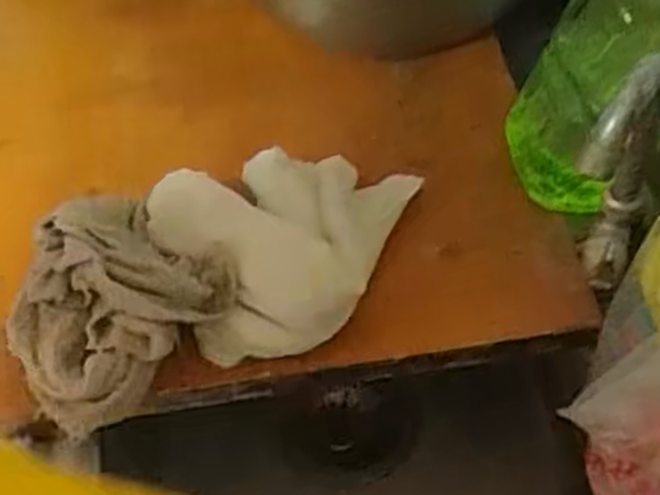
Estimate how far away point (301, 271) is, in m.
0.560
